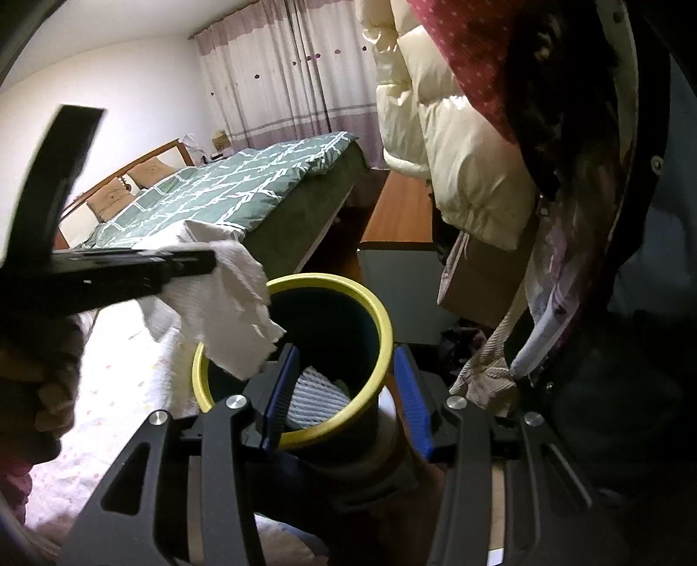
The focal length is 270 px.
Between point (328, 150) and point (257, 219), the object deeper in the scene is point (328, 150).
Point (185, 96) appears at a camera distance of 231 centimetres.
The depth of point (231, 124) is 280 centimetres.
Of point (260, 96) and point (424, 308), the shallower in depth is point (424, 308).
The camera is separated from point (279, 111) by 261 centimetres.
